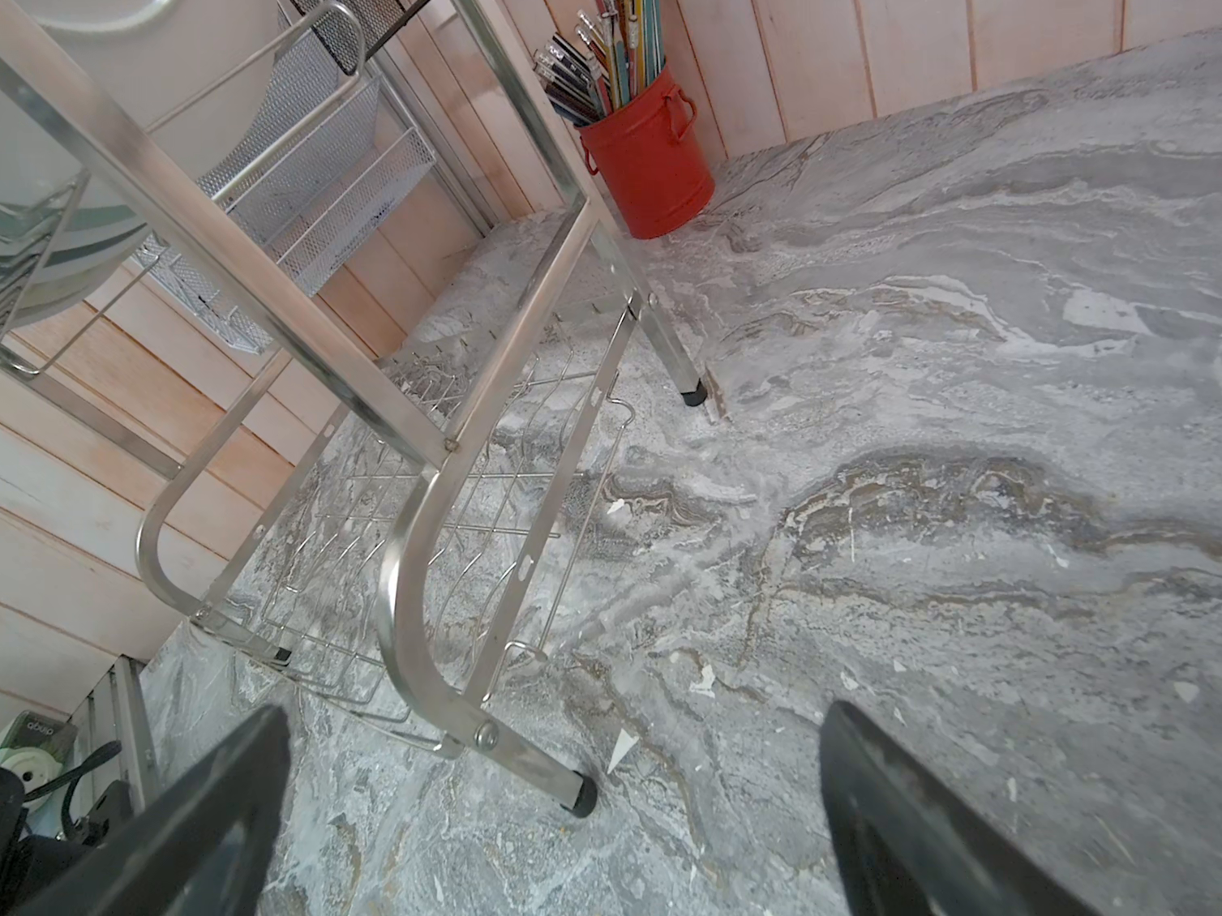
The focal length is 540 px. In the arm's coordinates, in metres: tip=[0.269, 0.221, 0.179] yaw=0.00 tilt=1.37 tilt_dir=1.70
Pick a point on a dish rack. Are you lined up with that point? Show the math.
Dish rack: pixel (413, 515)
Spot straight below the gripper: (811, 914)
Gap right in the image ~ -0.066 m
Gap up in the image ~ 0.088 m
Image right, in the arm's axes = (cos(yaw), sin(yaw)) = (cos(0.00), sin(0.00)) = (1.000, 0.000)
Image up, in the arm's axes = (-sin(yaw), cos(yaw)) = (0.000, 1.000)
Move = gap right * image right + gap up * image up = -0.066 * (1.000, 0.000) + 0.088 * (0.000, 1.000) = (-0.066, 0.088) m
Target = tip + move = (0.269, 0.221) + (-0.066, 0.088) = (0.203, 0.309) m
Distance to move = sqrt((-0.066)**2 + 0.088**2) = 0.110 m
Lined up (within 0.02 m)? 0.110 >= 0.02, so no
